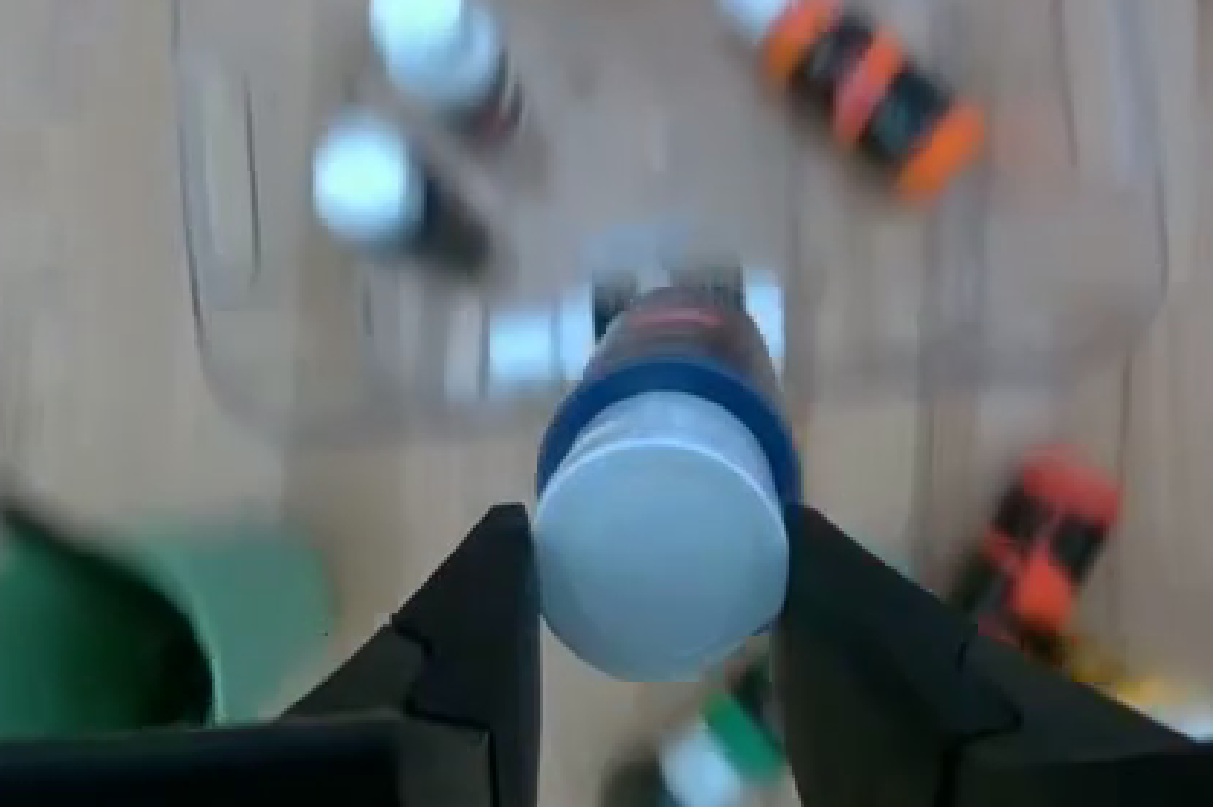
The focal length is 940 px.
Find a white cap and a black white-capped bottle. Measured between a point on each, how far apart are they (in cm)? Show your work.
White cap: at (660, 523), depth ≈ 9.0 cm
Black white-capped bottle: at (390, 207), depth ≈ 25.8 cm
Difference across the image ≈ 8.4 cm
Depth difference = 25.8 − 9.0 = 16.8 cm
Total distance = √(difference across the image² + depth difference²) = √(8.4² + 16.8²) = 18.8 cm
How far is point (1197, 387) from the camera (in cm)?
32.3
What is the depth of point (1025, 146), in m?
0.33
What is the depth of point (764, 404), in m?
0.11
